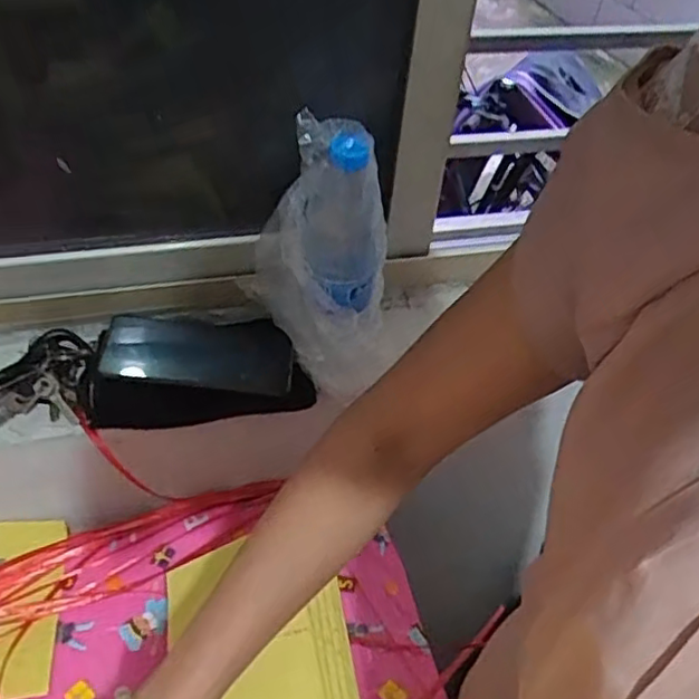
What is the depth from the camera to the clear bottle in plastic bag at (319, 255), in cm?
62.2
